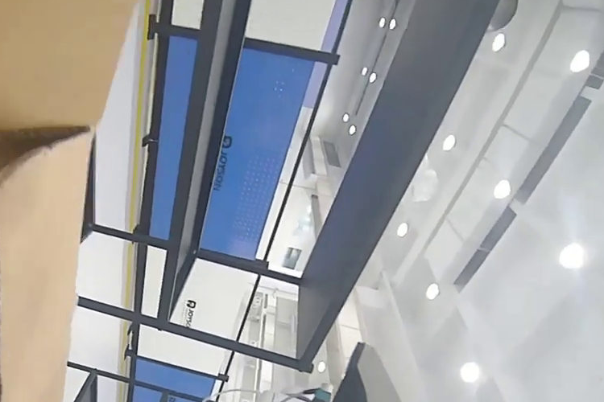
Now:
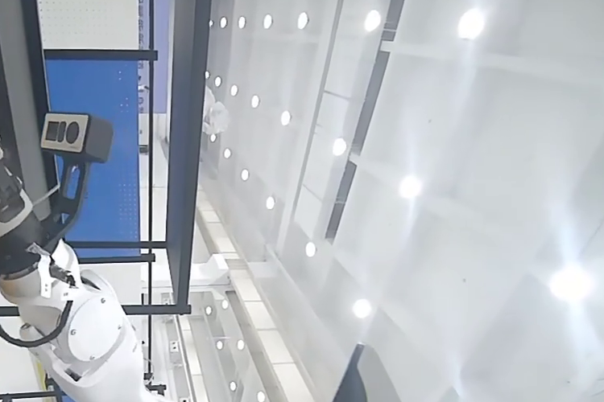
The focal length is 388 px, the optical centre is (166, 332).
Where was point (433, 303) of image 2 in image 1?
[558, 393]
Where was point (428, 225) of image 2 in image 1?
[580, 305]
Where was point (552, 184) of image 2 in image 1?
out of view
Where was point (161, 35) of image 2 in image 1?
[343, 35]
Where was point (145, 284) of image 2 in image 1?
[245, 284]
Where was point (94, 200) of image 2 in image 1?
[221, 191]
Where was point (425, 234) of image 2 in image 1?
[574, 314]
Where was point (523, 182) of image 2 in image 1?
out of view
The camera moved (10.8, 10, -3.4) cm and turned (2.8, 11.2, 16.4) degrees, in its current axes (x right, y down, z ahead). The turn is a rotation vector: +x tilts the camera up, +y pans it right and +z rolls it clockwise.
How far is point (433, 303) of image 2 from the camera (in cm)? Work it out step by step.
In image 1: (558, 393)
Lens distortion: too large to triangulate
Depth: about 400.1 cm
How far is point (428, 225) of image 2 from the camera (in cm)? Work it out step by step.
In image 1: (580, 305)
Lens distortion: too large to triangulate
Depth: about 395.5 cm
